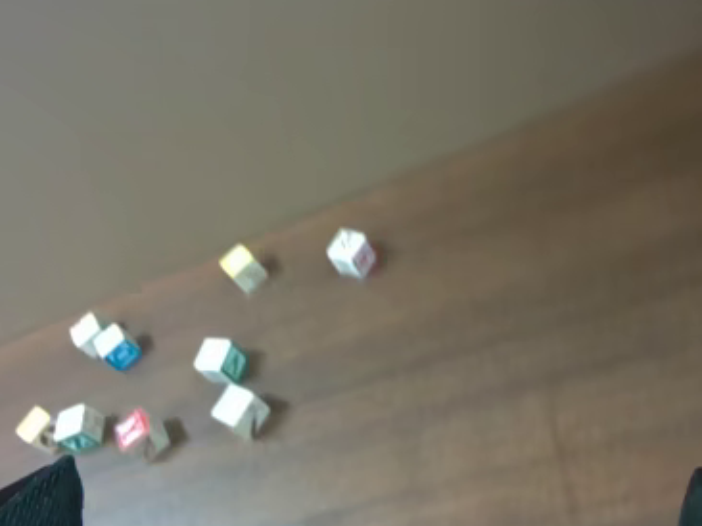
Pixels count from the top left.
With left and right reversed by mistake, which of the green-faced cube located at (77, 423) or the plain cube located at (240, 411) would be picked as 'the one on the right'? Answer: the green-faced cube
In a mirrored copy of the camera image, which side of the plain cube located at (240, 411) would the green-faced cube located at (77, 423) appear on: left or right? Answer: right
